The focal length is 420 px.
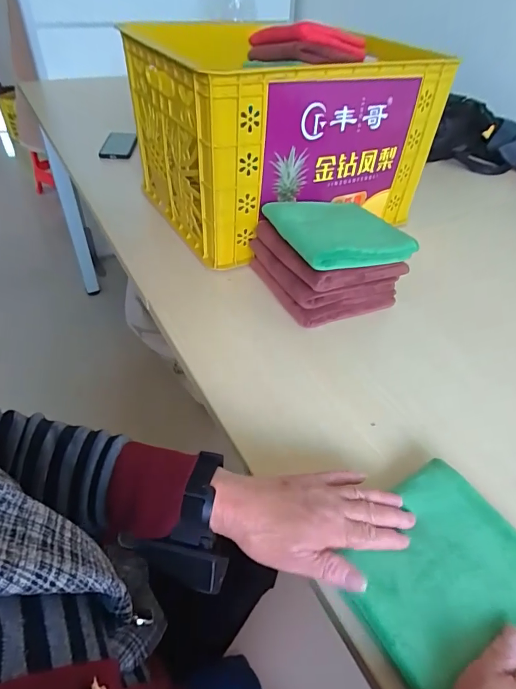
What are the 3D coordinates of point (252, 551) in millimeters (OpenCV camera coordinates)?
(-5, 162, 325)

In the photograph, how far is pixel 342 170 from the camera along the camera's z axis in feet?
2.404

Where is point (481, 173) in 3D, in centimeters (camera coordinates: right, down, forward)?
(65.6, -50.1, 122.4)

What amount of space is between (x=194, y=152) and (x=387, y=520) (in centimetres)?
57.2

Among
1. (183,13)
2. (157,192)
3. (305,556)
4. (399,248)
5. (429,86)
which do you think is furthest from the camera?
(183,13)

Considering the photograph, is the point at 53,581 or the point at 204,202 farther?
the point at 204,202

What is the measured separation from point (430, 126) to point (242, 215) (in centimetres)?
44.2

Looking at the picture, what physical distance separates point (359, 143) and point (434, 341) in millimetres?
370

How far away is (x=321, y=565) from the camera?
0.316 metres

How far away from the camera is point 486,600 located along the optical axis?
0.333 metres

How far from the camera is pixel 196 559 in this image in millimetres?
325

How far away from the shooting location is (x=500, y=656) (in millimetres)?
296

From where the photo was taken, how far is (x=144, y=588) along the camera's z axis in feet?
1.242

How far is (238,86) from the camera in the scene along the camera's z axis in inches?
22.34

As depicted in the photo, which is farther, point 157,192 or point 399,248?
point 157,192

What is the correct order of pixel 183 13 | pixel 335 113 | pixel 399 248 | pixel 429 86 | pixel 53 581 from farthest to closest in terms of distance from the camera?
pixel 183 13, pixel 429 86, pixel 335 113, pixel 399 248, pixel 53 581

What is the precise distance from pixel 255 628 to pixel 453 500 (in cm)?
82.7

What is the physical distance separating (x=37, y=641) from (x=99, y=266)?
229.0cm

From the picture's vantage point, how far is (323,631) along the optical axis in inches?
37.23

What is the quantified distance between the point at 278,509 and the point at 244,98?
0.541 metres

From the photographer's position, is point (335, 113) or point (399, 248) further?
point (335, 113)

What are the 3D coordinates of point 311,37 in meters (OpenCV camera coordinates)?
(0.109, -0.617, 0.845)

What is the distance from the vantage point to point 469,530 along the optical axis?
0.373 meters
